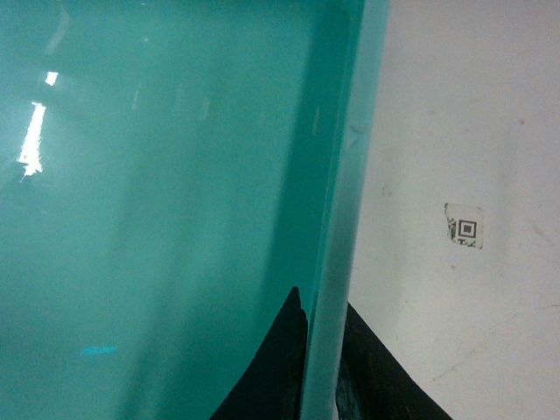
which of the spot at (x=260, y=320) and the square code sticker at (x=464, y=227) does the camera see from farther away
square code sticker at (x=464, y=227)
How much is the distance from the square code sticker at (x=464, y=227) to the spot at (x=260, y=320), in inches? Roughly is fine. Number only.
4
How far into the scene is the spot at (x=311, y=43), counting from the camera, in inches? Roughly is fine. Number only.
7
